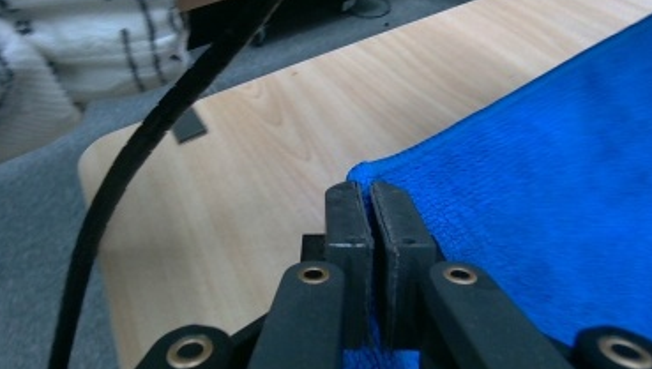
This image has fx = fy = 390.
From where the picture was taken, the point at <500, 315> is about 5.8 cm away.
Taking the point at <202, 274> as the reference, the point at <57, 256> is farther away by 76.3 cm.
Seen from the camera, the point at <52, 308> lies at a depth of 87.1 cm.
